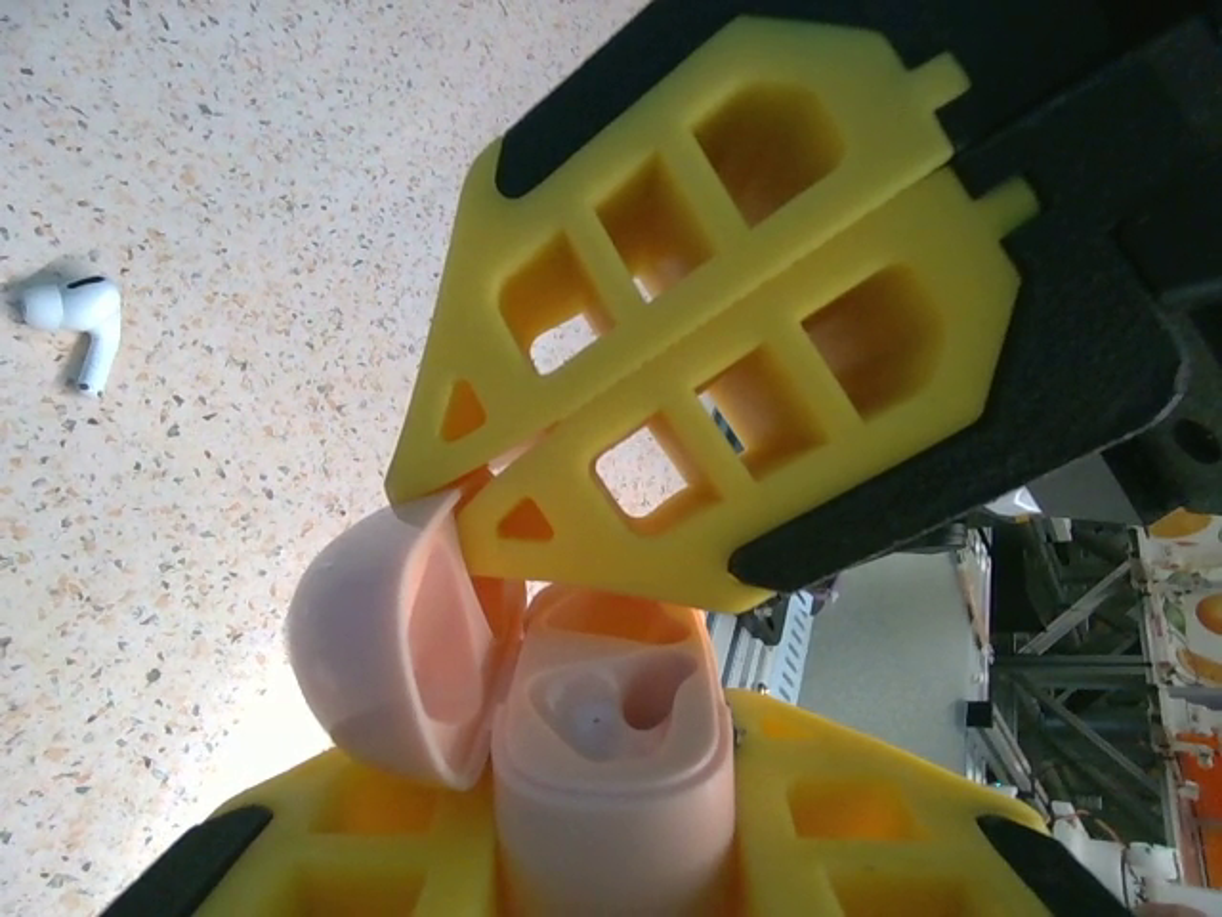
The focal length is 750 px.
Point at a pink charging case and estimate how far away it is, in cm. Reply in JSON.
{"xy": [615, 765], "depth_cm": 6.1}
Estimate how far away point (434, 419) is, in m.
0.075
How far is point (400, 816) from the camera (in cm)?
7.1
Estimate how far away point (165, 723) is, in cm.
20.8
